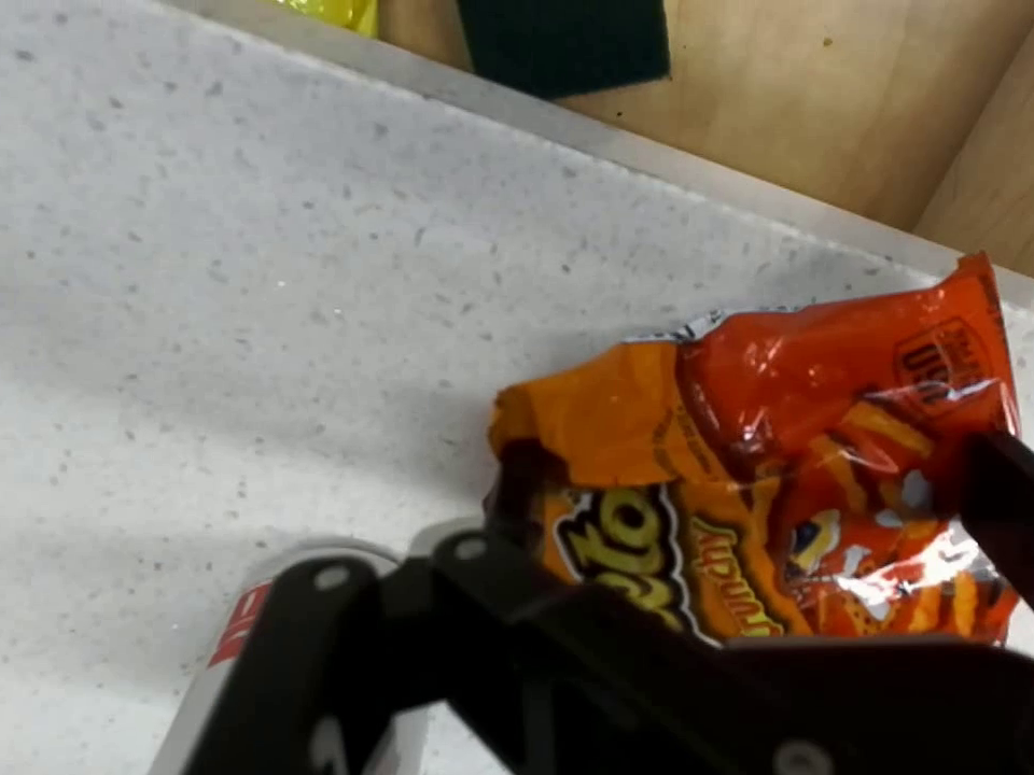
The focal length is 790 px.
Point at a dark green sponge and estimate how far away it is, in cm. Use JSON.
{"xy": [554, 46], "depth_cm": 27.2}
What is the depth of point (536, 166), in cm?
16.1
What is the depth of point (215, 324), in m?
0.18
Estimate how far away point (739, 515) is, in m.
0.16
